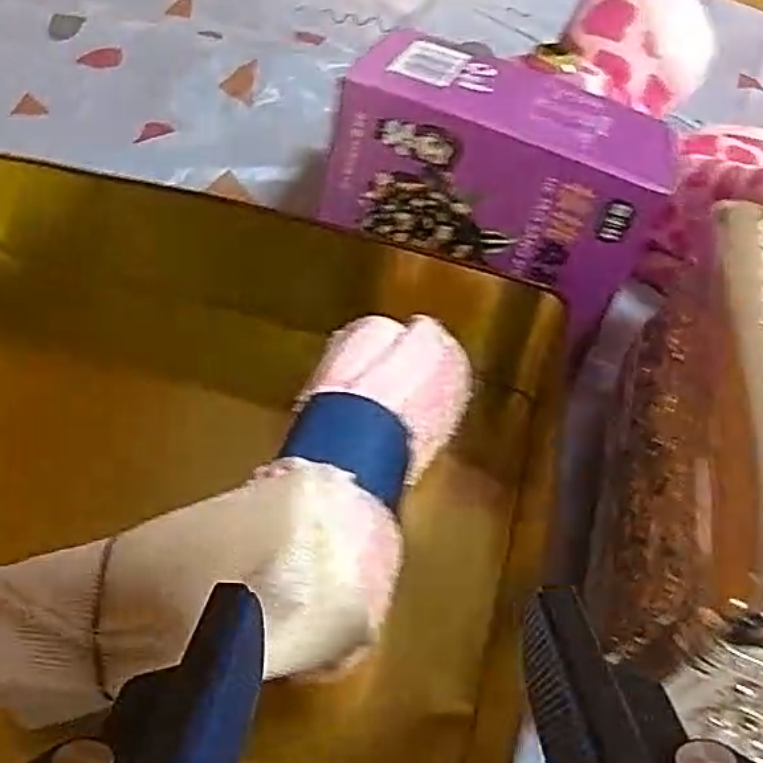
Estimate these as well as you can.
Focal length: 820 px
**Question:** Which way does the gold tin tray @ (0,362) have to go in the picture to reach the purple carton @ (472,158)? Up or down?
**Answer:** up

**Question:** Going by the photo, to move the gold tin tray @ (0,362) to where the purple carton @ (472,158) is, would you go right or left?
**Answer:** right

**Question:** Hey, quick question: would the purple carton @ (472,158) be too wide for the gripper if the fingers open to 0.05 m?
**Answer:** yep

